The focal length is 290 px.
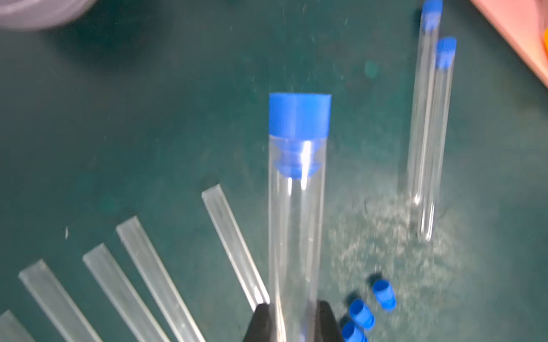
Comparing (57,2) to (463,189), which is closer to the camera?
(57,2)

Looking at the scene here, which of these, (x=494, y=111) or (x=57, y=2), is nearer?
(x=57, y=2)

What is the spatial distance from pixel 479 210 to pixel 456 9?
6.42 inches

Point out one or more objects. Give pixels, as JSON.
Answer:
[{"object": "held test tube", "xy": [296, 233]}]

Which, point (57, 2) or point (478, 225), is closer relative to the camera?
point (57, 2)

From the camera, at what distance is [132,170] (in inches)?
9.11

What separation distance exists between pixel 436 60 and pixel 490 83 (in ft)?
0.184

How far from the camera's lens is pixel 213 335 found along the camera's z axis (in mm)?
238

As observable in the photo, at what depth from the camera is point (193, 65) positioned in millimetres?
228

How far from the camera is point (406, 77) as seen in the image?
0.231m

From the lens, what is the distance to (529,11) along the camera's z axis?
22.5 centimetres

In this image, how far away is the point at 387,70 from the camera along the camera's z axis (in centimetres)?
23.0

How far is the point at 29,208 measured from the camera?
0.760 feet

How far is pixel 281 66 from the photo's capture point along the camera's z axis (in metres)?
0.229

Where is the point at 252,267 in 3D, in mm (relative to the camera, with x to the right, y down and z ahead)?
(-16, 74, 236)

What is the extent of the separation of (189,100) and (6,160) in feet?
0.468

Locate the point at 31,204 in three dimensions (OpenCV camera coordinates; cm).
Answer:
(-18.4, 2.3, 23.1)
